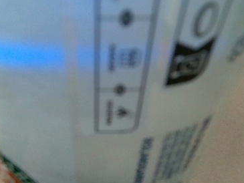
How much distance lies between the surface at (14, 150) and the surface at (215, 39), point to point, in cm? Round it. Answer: 5
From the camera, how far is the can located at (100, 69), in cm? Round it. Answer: 5
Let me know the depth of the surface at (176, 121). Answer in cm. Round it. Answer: 6
